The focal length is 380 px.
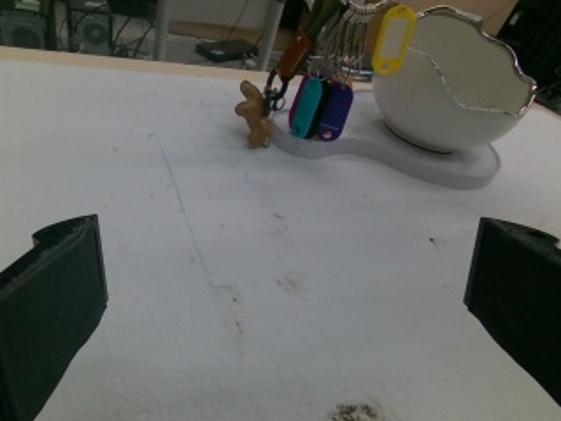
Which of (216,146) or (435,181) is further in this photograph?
(435,181)

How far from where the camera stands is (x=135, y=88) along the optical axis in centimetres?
33.2

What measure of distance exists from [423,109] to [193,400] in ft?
0.94

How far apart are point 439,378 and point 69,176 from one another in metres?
0.23

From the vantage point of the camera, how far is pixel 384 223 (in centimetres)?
28.4

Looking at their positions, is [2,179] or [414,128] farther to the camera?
[414,128]

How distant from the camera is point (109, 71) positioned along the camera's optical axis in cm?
34.6

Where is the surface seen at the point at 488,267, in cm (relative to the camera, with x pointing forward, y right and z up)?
(8.8, 4.6, -1.3)

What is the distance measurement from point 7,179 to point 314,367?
0.653ft

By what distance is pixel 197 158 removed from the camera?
0.28 m

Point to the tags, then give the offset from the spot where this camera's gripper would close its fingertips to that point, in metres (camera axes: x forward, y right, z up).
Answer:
(318, 106), offset (0.180, 0.029, 0.087)

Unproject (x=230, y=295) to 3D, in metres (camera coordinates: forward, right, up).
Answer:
(0.195, -0.026, -0.044)

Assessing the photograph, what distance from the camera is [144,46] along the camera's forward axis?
1872 millimetres

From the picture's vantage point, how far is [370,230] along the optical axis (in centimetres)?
27.2

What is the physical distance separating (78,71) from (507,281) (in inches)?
14.38

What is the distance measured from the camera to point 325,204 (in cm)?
28.0

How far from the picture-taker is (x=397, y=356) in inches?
7.75

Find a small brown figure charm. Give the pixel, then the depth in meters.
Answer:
(253, 113), 0.304 meters

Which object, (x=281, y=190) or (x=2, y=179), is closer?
(x=2, y=179)
